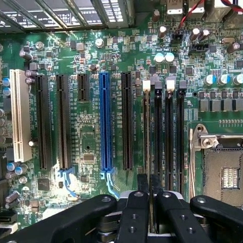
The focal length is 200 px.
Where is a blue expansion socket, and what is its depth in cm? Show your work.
Location: (104, 121)
Edges: (104, 71), (107, 171)
Span in the image = √((107 − 104)² + (171 − 71)²) = 100 px
True span ≈ 9.0 cm
Distance = focal length × true span / span in the image = 200 × 9.0 / 100 = 18.0 cm
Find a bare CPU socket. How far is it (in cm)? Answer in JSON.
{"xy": [231, 177], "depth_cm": 18.5}
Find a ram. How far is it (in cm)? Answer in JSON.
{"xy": [147, 147], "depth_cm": 18.5}
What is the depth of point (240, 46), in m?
0.178
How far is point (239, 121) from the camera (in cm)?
18.2
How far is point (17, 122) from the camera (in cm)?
18.1
